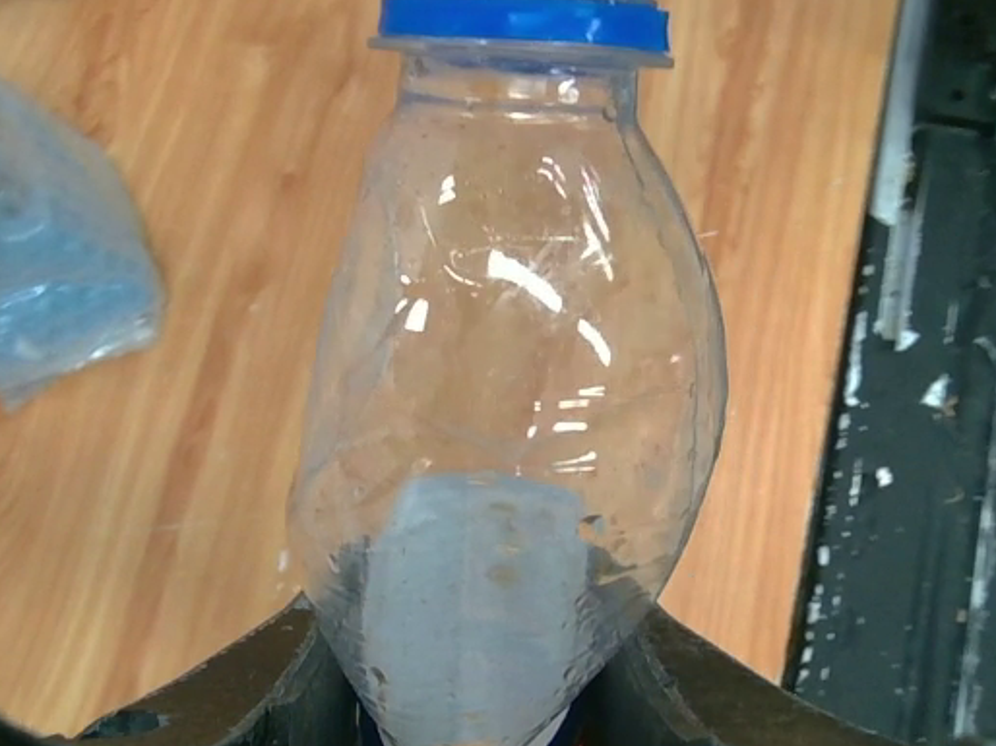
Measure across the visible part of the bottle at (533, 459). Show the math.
Real span ~ 4.6 cm
Endpoints: (307, 418), (701, 491)
Span in the image = sqrt((701 - 307)**2 + (491 - 418)**2) = 401 px
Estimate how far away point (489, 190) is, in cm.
8.1
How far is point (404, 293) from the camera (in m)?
0.082
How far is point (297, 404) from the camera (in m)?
0.369
